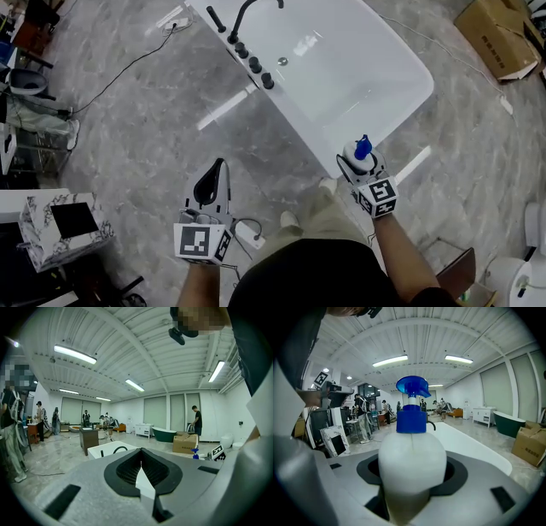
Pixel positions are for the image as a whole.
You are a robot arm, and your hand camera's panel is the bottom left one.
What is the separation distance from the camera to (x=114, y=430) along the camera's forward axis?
5.131 m

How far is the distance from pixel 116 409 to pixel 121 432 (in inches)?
91.13

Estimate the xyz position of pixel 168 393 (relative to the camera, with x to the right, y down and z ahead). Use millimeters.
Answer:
(1783, -1322, 3439)

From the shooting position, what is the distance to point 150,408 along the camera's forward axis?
4.096 meters

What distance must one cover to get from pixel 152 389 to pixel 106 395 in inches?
138.43

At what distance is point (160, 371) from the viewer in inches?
81.16

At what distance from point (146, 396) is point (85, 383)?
3751mm

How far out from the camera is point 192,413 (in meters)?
2.777

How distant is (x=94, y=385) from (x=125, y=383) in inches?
71.55

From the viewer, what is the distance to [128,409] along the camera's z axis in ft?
16.572

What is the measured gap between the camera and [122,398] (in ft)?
17.364

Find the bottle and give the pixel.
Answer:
(195, 453)

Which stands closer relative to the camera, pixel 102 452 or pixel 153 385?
pixel 102 452

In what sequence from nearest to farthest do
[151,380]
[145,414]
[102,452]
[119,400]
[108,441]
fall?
1. [102,452]
2. [151,380]
3. [108,441]
4. [145,414]
5. [119,400]

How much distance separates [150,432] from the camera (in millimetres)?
3590

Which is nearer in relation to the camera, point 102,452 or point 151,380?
point 102,452

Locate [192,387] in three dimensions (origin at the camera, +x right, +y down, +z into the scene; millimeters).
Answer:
(2745, -1479, 2542)

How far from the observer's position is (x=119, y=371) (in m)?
2.102
